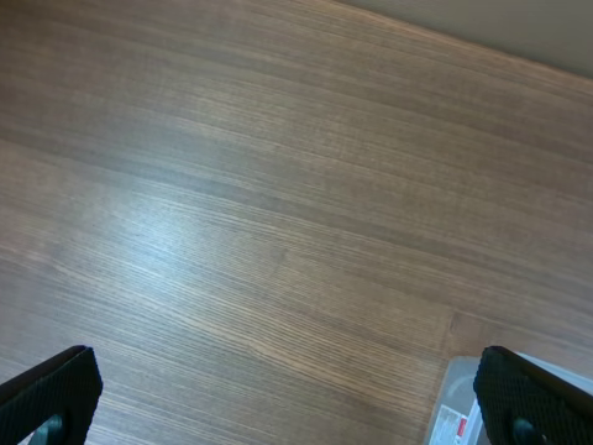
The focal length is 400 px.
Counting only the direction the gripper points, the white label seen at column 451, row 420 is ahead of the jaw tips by 6.4 inches.
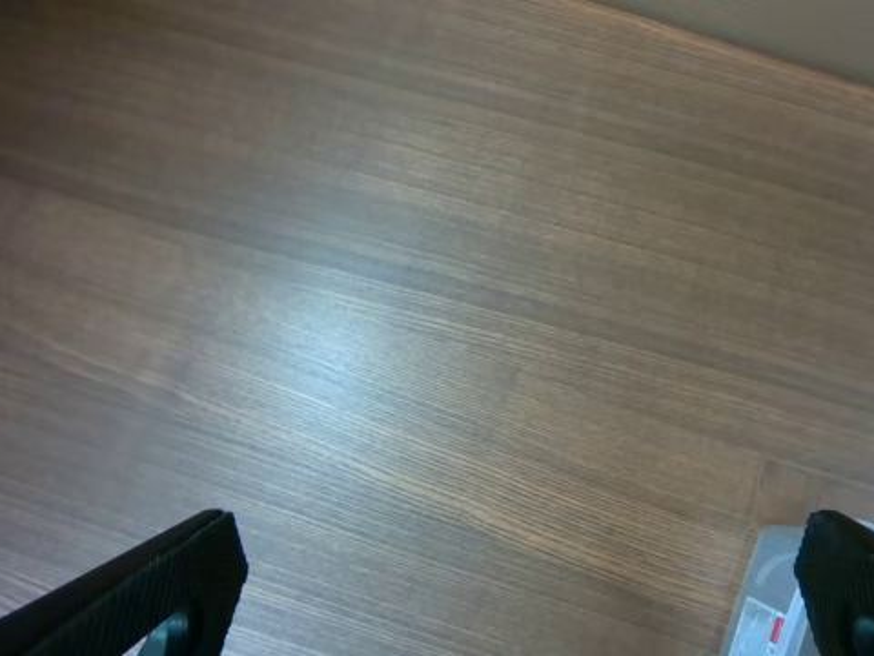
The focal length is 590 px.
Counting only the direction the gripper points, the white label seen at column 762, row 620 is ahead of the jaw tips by 6.4 inches.
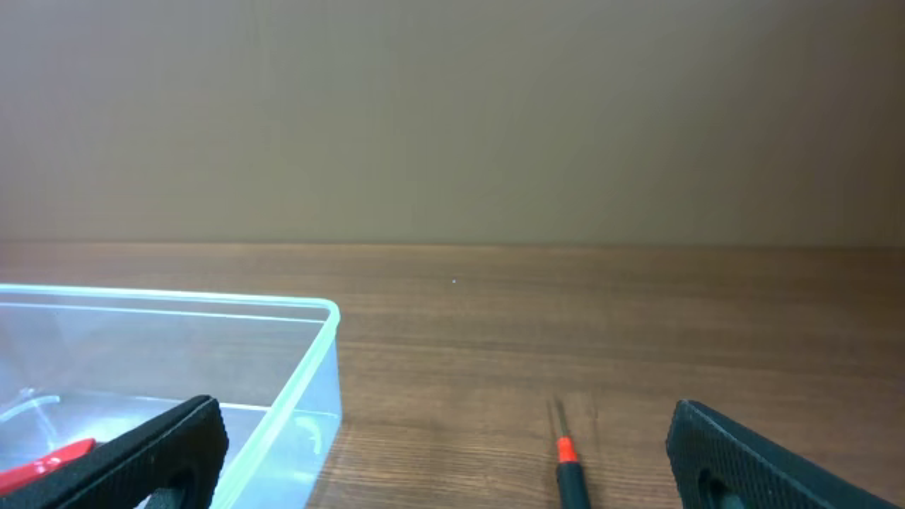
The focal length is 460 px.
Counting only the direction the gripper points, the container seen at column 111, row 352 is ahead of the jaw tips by 8.7 inches.
